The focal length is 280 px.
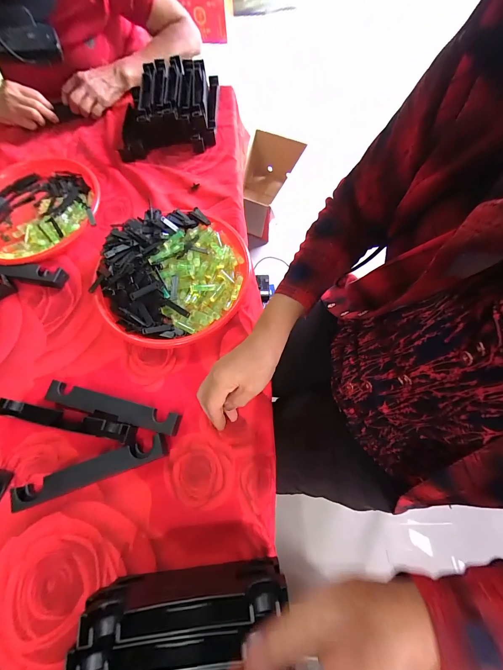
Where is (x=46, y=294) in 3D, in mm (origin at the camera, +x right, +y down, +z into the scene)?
(-355, -70, 490)

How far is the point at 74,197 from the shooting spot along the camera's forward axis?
545 millimetres

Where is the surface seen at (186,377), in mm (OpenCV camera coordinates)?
(-99, 65, 430)

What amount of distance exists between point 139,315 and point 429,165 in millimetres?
392

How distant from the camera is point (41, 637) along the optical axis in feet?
1.08

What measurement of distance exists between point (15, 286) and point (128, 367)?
267mm

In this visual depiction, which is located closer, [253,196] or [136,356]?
[136,356]

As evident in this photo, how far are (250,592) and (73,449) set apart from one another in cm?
29.1

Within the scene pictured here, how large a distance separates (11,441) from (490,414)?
56.8 centimetres

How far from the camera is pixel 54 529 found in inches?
14.50

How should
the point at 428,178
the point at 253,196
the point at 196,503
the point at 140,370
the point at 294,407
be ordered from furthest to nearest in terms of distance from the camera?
the point at 253,196 → the point at 294,407 → the point at 140,370 → the point at 196,503 → the point at 428,178

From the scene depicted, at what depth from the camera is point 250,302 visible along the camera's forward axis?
0.48 meters

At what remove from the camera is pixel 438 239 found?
0.21m

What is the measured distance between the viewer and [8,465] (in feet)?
1.29

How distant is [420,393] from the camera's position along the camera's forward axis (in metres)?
0.29

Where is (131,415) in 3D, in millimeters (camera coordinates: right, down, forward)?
(-167, 112, 394)

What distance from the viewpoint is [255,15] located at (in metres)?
1.85

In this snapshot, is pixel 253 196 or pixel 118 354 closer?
pixel 118 354

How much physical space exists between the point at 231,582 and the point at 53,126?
88.8 cm

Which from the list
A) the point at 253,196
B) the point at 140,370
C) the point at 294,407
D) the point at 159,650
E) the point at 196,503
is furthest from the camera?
the point at 253,196

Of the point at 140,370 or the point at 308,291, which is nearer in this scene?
the point at 308,291

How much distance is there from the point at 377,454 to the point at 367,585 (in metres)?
0.22

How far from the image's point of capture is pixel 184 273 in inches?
17.96
